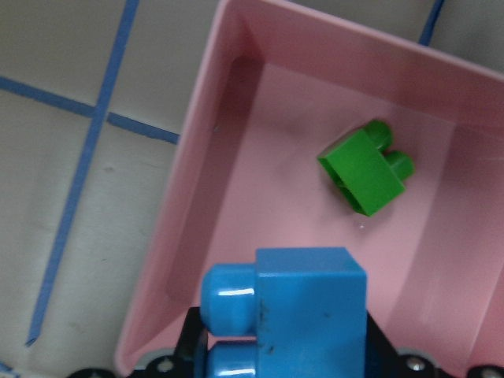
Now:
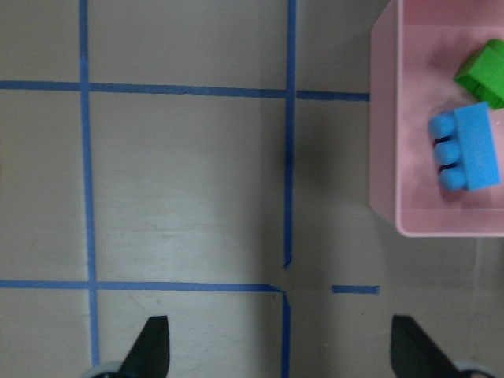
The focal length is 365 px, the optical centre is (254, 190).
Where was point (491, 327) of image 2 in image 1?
out of view
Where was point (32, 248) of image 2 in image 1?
out of view
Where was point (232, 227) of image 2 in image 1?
out of view
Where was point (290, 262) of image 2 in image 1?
[37, 338]
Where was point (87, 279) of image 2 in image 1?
out of view
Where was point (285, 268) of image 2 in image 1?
[27, 345]
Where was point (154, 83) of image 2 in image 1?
out of view
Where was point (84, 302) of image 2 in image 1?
out of view
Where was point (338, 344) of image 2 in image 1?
out of view
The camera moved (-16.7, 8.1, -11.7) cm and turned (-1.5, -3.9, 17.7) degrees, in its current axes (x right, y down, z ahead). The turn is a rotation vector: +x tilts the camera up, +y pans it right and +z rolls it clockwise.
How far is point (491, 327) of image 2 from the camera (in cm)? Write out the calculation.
Match in image 1: out of view, so can't triangulate
Depth by eye ≈ 46.9 cm
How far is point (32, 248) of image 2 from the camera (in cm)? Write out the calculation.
Match in image 1: out of view, so can't triangulate
Depth by eye ≈ 44.3 cm
